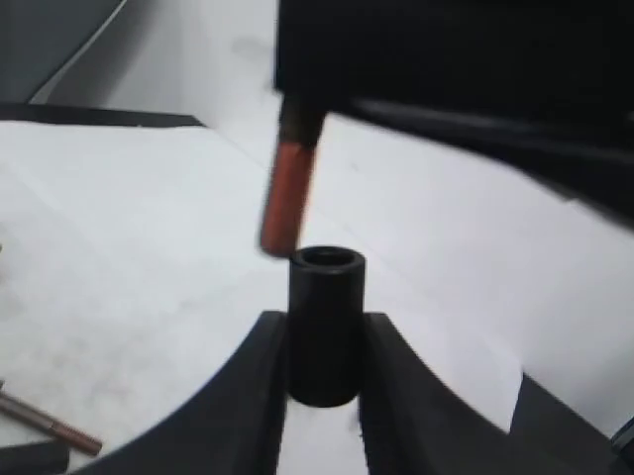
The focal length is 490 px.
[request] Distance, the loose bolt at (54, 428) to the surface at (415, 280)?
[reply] 0.514 meters
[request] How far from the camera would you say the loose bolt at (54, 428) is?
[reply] 0.276 meters
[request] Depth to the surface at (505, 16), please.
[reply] 0.079 meters
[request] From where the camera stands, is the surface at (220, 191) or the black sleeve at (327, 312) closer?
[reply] the black sleeve at (327, 312)
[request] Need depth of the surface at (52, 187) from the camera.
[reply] 0.463 meters
